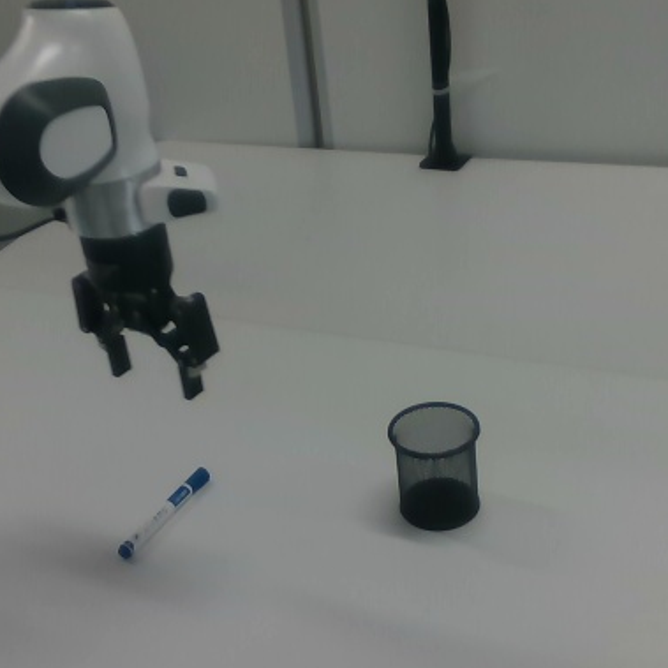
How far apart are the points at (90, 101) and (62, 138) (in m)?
0.04
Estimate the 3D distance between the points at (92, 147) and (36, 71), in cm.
6.6
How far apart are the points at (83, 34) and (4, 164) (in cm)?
12.1
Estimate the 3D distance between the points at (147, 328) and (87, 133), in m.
0.21
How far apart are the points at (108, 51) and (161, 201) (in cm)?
12.6
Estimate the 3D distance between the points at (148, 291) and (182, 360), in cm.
6.7
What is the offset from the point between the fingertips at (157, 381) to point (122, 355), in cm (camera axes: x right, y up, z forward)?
-3.6, 2.5, 1.6
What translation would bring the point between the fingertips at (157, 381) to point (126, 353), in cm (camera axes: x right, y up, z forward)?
-3.3, 2.7, 2.0
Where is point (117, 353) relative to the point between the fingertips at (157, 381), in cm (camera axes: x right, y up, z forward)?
-4.0, 2.7, 1.0
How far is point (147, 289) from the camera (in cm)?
92.5
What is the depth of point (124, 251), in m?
0.89
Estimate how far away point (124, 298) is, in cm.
95.1
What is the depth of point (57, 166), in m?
0.78
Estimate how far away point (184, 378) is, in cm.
95.8
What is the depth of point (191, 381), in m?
0.96
